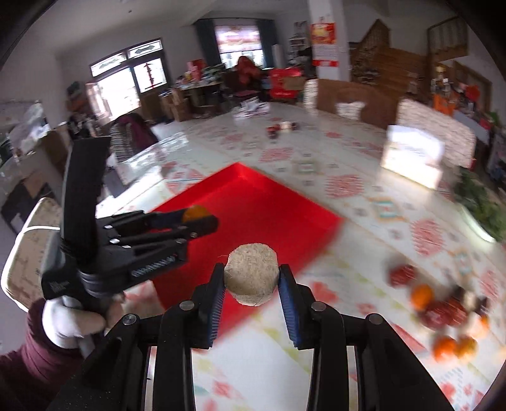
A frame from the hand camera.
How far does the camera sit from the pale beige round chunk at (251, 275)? 10.2 cm.
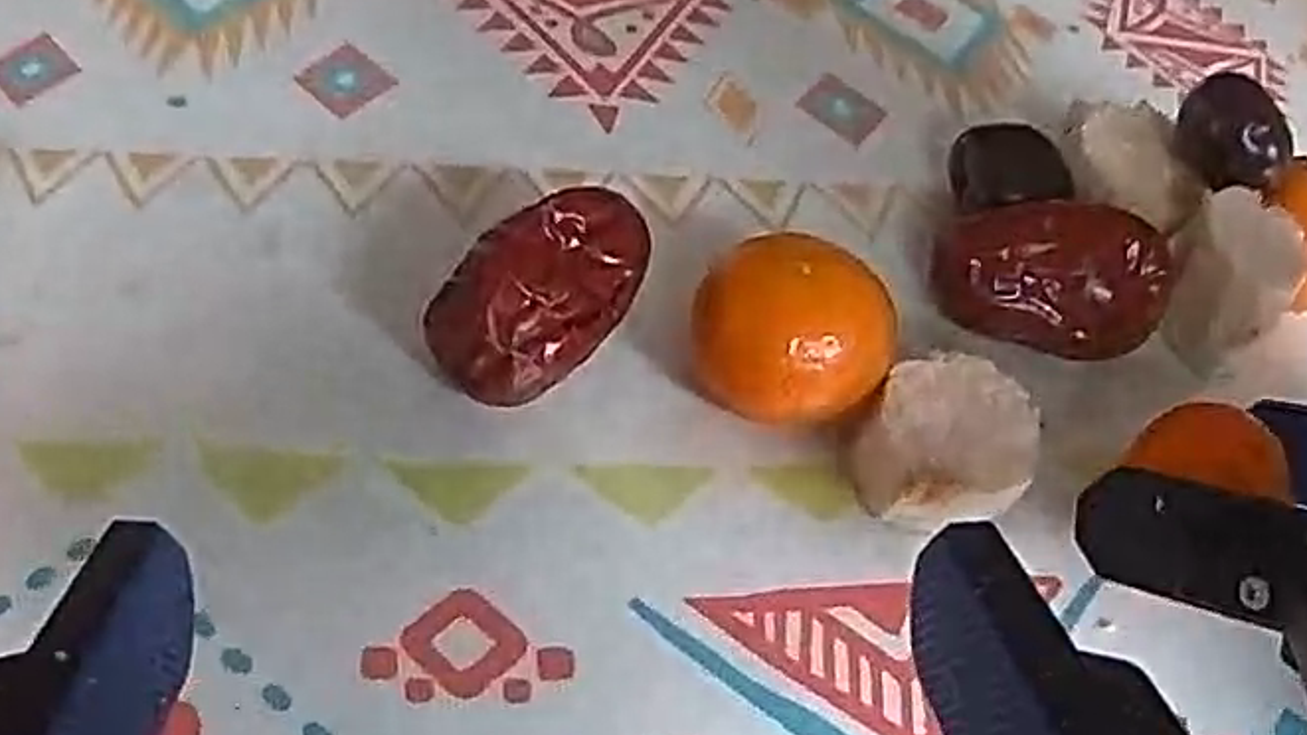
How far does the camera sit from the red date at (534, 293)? 19.2 cm.
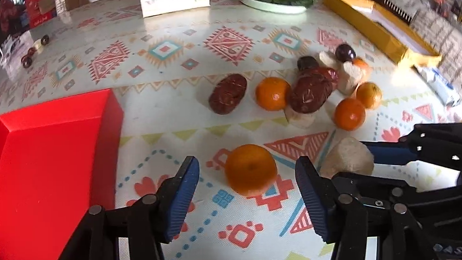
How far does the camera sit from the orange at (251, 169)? 12.1 cm.
